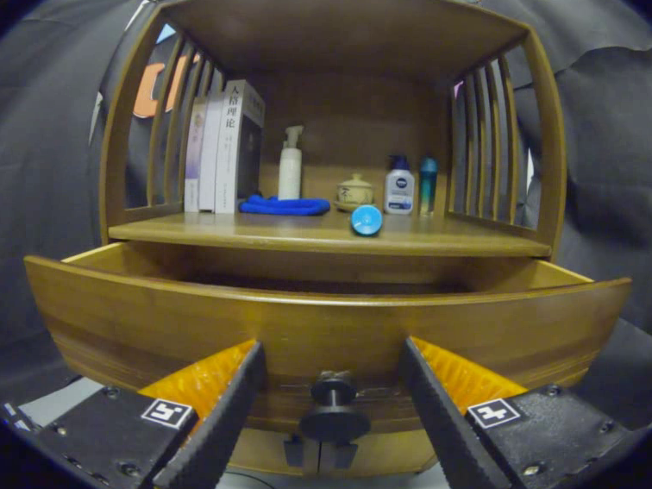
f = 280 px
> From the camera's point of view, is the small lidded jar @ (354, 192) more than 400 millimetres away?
yes
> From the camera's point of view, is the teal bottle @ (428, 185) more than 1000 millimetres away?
no
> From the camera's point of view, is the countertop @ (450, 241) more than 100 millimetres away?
yes
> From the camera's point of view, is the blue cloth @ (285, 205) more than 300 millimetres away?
yes
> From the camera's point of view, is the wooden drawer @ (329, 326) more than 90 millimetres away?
yes
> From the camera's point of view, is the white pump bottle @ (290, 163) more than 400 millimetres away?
yes
